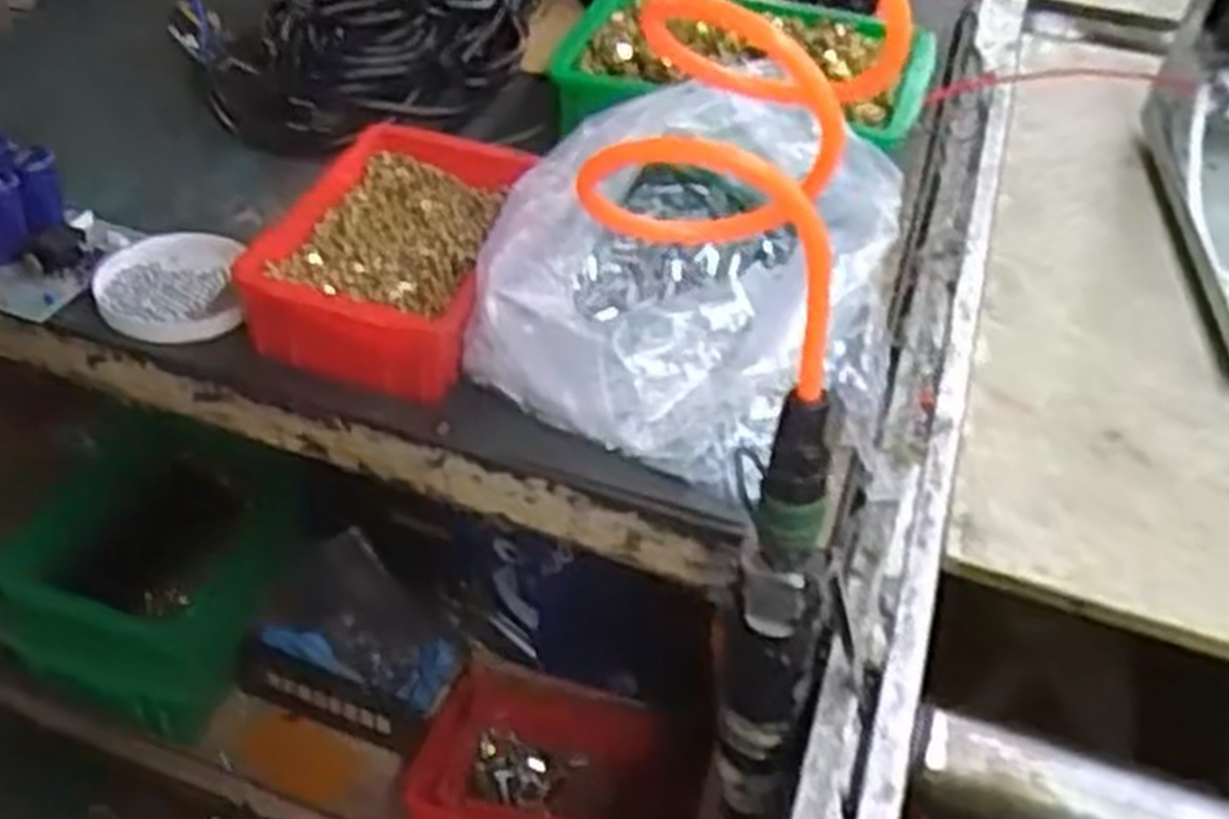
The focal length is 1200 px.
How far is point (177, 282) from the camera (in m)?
0.742
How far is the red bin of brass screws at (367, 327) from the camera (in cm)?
74.7
